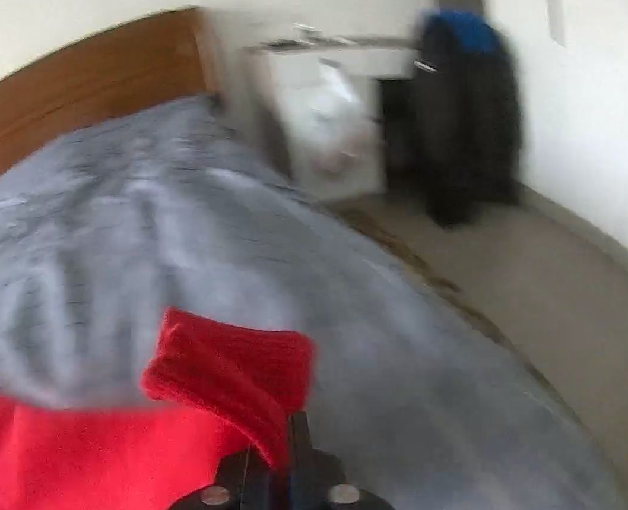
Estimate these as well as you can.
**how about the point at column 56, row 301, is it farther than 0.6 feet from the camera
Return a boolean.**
True

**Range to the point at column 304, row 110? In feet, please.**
About 4.5 feet

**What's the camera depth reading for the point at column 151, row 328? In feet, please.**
About 1.0 feet

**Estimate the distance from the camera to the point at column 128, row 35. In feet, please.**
About 4.1 feet

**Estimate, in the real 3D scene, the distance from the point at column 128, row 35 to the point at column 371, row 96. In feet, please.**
About 3.5 feet

